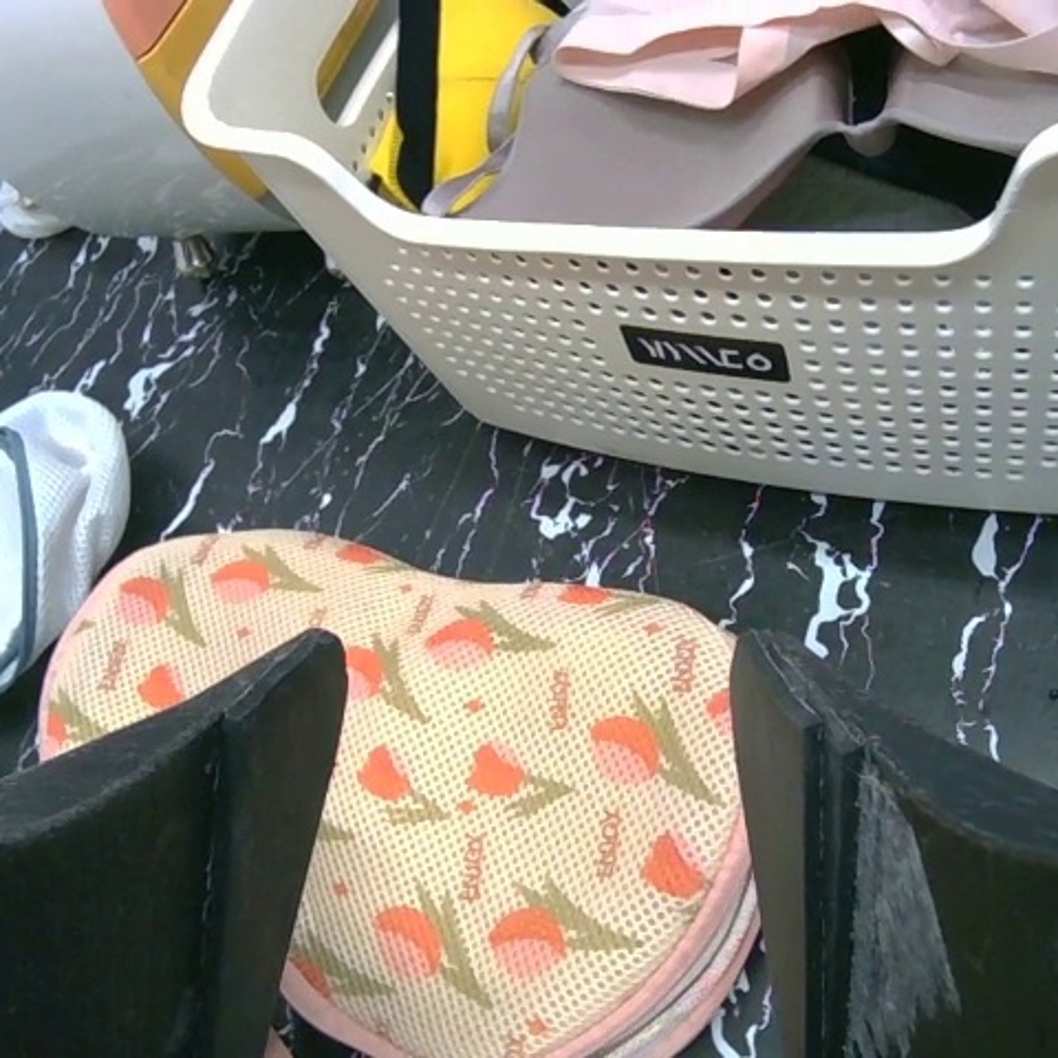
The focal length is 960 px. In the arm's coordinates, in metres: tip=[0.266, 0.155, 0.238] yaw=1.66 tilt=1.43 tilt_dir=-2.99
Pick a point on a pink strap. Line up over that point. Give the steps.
Pink strap: at (673, 49)
Spot straight below the gripper: (788, 895)
Offset right in the picture ≈ 0.018 m (measured in the arm's xy plane; from this camera angle, the point appears left of the landing spot)
Offset up in the picture ≈ 0.250 m
Picture right, in the arm's axes = (cos(yaw), sin(yaw)) = (cos(1.66), sin(1.66)) = (-0.089, 0.996)
Picture up, in the arm's axes = (-sin(yaw), cos(yaw)) = (-0.996, -0.089)
Move = offset right × picture right + offset up × picture up = 0.018 × (-0.089, 0.996) + 0.250 × (-0.996, -0.089) = (-0.251, -0.004) m
New position = tip + move = (0.266, 0.155) + (-0.251, -0.004) = (0.015, 0.151) m
Length of the move = √((-0.251)² + (-0.004)²) = 0.251 m
Lined up before moving (within 0.02 m)? 0.251 ≥ 0.02, so no
